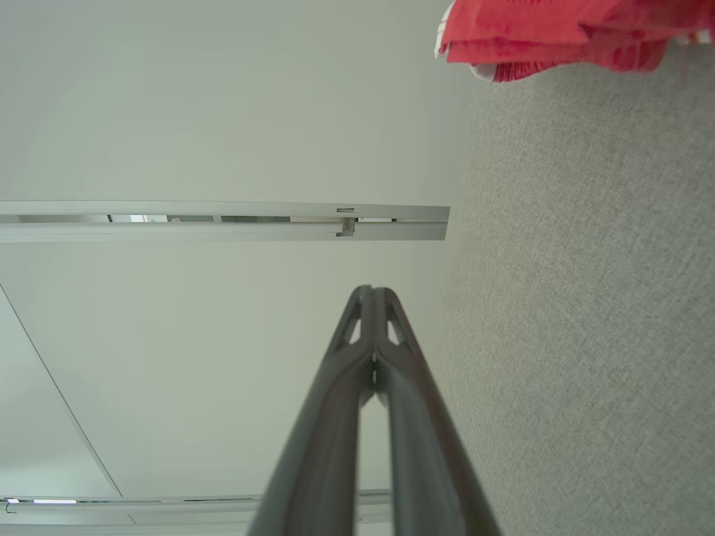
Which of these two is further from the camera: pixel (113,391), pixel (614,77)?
pixel (113,391)
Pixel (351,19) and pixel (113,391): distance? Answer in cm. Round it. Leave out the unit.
86
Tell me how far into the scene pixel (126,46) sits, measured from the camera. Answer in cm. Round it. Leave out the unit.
51
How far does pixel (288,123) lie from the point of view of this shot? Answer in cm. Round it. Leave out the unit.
57
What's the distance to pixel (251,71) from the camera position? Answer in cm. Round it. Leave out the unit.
53
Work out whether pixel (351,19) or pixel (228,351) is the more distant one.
pixel (228,351)
